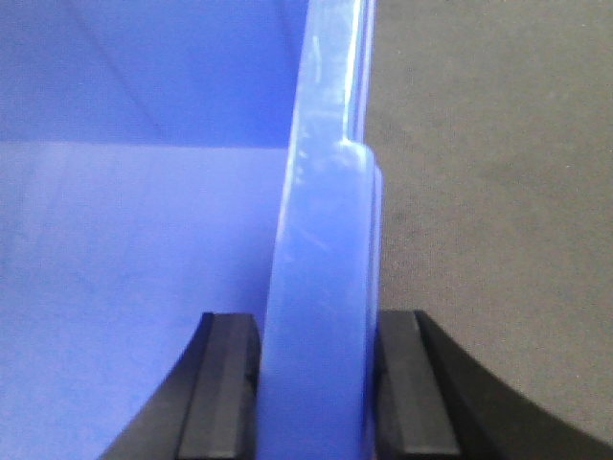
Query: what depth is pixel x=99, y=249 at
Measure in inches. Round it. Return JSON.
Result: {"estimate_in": 12}
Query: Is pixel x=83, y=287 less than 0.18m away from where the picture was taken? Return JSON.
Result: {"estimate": false}
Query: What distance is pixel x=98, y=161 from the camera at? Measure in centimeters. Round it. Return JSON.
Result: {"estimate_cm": 33}
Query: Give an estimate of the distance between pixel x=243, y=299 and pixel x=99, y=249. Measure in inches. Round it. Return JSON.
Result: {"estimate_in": 4}
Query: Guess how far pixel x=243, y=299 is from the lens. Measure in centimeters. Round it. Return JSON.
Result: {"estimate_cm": 29}
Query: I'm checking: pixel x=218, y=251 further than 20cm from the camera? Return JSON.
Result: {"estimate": true}
